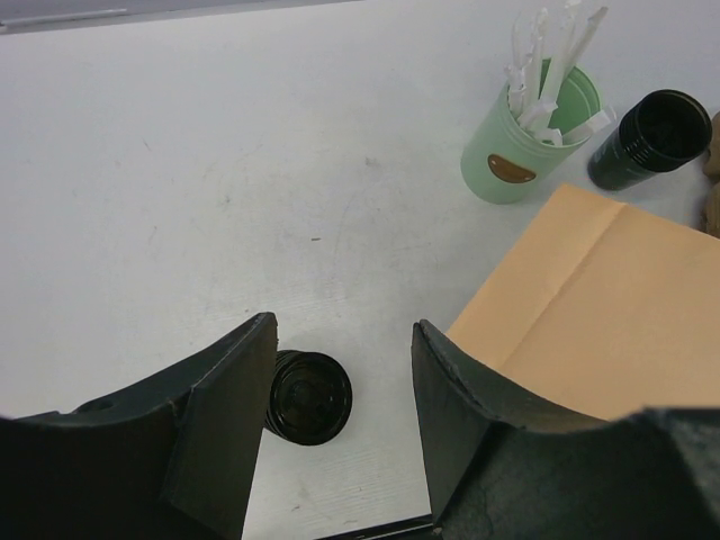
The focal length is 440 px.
Question: Before I do anything, I need to know how wide the black cup seen at x=666, y=129 is.
A: 5.2 inches B: 3.1 inches
Answer: B

